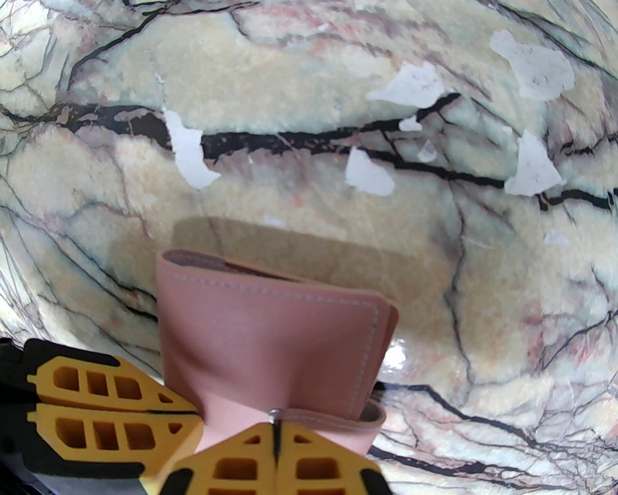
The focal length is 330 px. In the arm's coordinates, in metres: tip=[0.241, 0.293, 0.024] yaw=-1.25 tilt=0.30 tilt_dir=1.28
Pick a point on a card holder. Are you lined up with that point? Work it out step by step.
Card holder: pixel (270, 338)
Where the gripper would land: (290, 398)
Gap right in the picture: about -0.006 m
Gap up in the picture: about 0.022 m
Picture right, in the arm's axes = (cos(yaw), sin(yaw)) = (cos(-1.25), sin(-1.25)) = (0.315, -0.949)
Picture up, in the arm's axes = (-sin(yaw), cos(yaw)) = (0.949, 0.315)
Move = gap right * picture right + gap up * picture up = -0.006 * (0.315, -0.949) + 0.022 * (0.949, 0.315) = (0.019, 0.013) m
Target = tip + move = (0.241, 0.293) + (0.019, 0.013) = (0.260, 0.306) m
Distance to move = sqrt(0.019^2 + 0.013^2) = 0.023 m
Lined up (within 0.02 m)? 0.023 >= 0.02, so no
